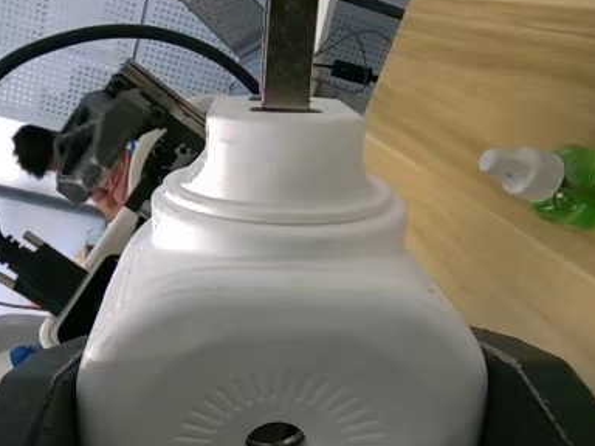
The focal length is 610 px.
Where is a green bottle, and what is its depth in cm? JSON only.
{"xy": [577, 186], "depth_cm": 32.9}
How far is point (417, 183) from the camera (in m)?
0.536
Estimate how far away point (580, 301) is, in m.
0.349
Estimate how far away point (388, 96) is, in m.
0.612
